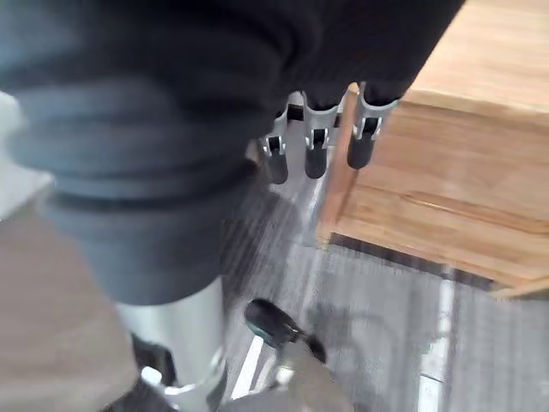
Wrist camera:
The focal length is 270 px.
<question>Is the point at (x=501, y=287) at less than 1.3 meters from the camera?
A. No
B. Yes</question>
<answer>B</answer>
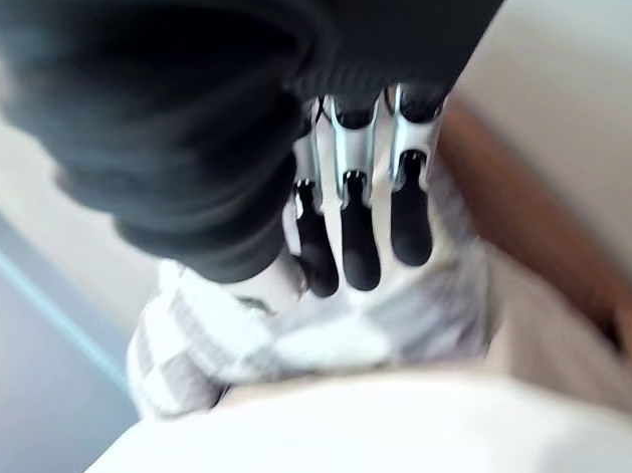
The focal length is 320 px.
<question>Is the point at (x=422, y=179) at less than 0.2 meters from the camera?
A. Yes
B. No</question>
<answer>A</answer>
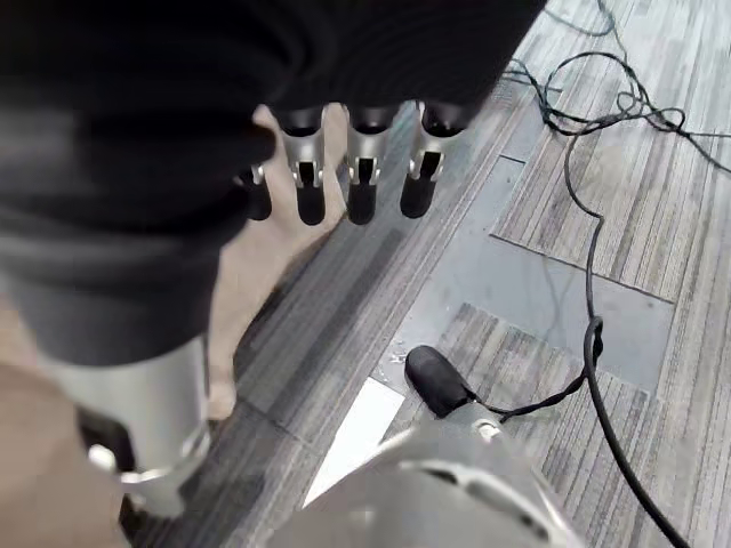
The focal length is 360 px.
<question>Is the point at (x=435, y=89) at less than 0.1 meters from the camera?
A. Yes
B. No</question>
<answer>A</answer>
